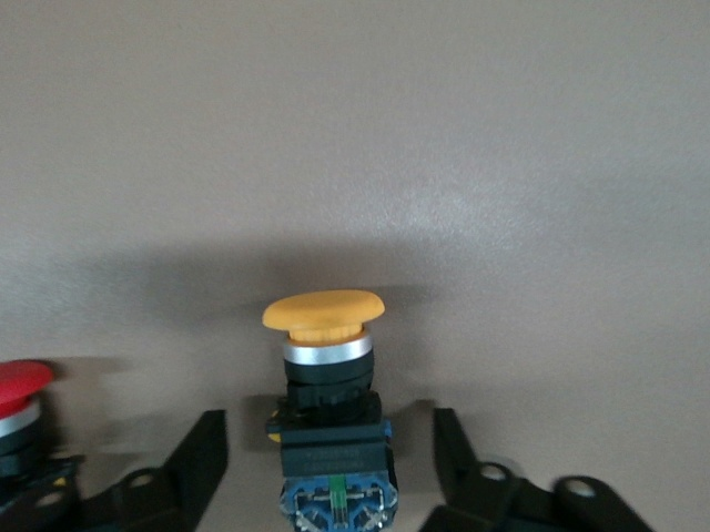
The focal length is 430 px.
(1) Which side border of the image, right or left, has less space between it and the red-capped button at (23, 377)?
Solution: left
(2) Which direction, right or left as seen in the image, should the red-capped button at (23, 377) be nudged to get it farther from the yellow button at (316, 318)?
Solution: left
